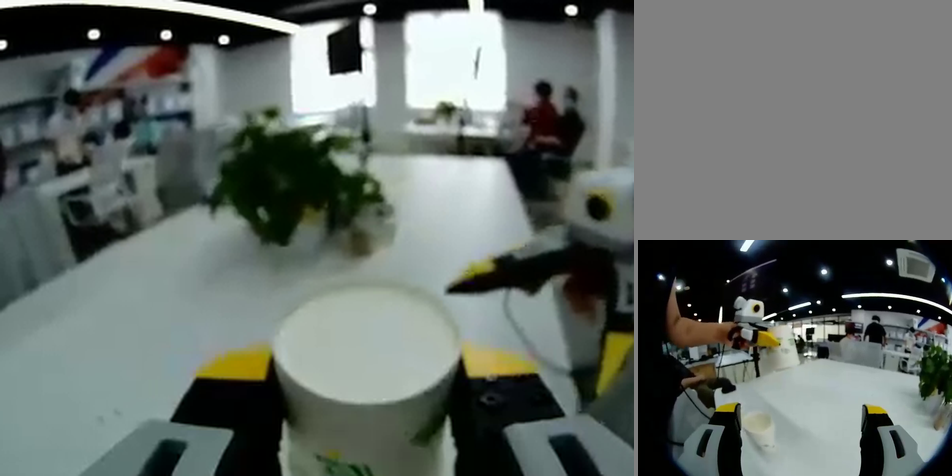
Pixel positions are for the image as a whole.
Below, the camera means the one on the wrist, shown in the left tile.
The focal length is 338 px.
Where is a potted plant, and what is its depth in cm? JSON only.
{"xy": [291, 184], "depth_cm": 65.1}
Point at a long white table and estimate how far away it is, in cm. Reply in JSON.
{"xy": [133, 323], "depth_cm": 52.3}
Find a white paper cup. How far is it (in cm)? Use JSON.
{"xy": [366, 418], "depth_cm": 6.9}
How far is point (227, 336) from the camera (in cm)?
51.4
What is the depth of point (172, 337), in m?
0.50
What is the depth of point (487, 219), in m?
0.96
